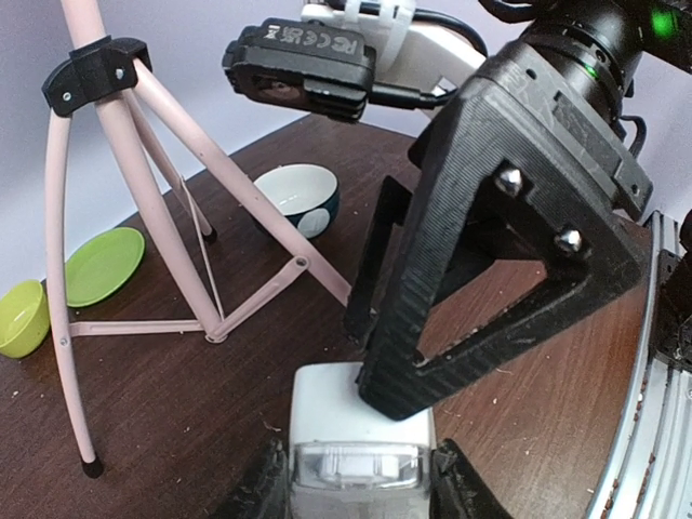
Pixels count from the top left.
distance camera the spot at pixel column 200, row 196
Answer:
540 millimetres.
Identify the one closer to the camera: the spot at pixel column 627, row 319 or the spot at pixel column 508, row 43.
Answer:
The spot at pixel column 508, row 43.
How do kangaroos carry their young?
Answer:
Mother kangaroos carry their young in a pouch on their belly.
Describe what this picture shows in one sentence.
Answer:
A black robot gripper reaches down to an object on the near side of a dark wooden table, with a pale pink tripod, some bowls and a green plate behind it.
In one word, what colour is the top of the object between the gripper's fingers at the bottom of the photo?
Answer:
White
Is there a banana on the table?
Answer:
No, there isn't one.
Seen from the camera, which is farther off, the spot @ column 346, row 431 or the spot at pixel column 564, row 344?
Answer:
The spot at pixel column 564, row 344.
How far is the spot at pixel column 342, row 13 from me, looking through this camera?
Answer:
103 millimetres.
